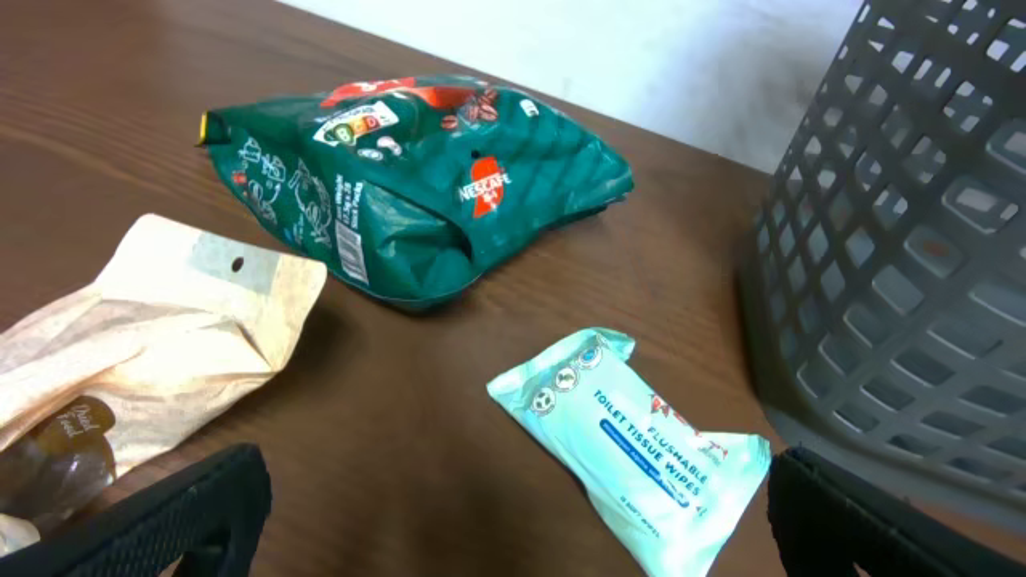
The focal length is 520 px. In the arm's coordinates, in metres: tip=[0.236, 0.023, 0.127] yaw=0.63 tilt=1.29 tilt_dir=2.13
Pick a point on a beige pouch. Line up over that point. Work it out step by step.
Beige pouch: at (130, 361)
Spot straight below the gripper: below the image
Error right in the image: about -0.122 m
Error up in the image: about 0.073 m
Image right, in the arm's axes = (cos(yaw), sin(yaw)) = (cos(0.63), sin(0.63)) = (0.808, 0.589)
Image up, in the arm's axes = (-sin(yaw), cos(yaw)) = (-0.589, 0.808)
Move = error right * image right + error up * image up = -0.122 * (0.808, 0.589) + 0.073 * (-0.589, 0.808) = (-0.142, -0.013) m
New position = tip + move = (0.236, 0.023) + (-0.142, -0.013) = (0.094, 0.010) m
Distance to move = sqrt((-0.142)^2 + (-0.013)^2) = 0.143 m
Lined up to begin with (within 0.02 m)? 0.143 >= 0.02, so no
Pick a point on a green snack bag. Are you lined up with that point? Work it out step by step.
Green snack bag: at (407, 175)
Spot straight below the gripper: below the image
Error right in the image: about -0.042 m
Error up in the image: about 0.197 m
Image right, in the arm's axes = (cos(yaw), sin(yaw)) = (cos(0.63), sin(0.63)) = (0.808, 0.589)
Image up, in the arm's axes = (-sin(yaw), cos(yaw)) = (-0.589, 0.808)
Move = error right * image right + error up * image up = -0.042 * (0.808, 0.589) + 0.197 * (-0.589, 0.808) = (-0.150, 0.134) m
New position = tip + move = (0.236, 0.023) + (-0.150, 0.134) = (0.086, 0.157) m
Distance to move = sqrt((-0.150)^2 + 0.134^2) = 0.201 m
Lined up (within 0.02 m)? 0.201 >= 0.02, so no
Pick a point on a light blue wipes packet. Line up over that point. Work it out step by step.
Light blue wipes packet: at (670, 478)
Spot straight below the gripper: below the image
Error right in the image: about 0.094 m
Error up in the image: about 0.060 m
Image right, in the arm's axes = (cos(yaw), sin(yaw)) = (cos(0.63), sin(0.63)) = (0.808, 0.589)
Image up, in the arm's axes = (-sin(yaw), cos(yaw)) = (-0.589, 0.808)
Move = error right * image right + error up * image up = 0.094 * (0.808, 0.589) + 0.060 * (-0.589, 0.808) = (0.041, 0.104) m
New position = tip + move = (0.236, 0.023) + (0.041, 0.104) = (0.277, 0.127) m
Distance to move = sqrt(0.041^2 + 0.104^2) = 0.112 m
Lined up to begin with (within 0.02 m)? 0.112 >= 0.02, so no
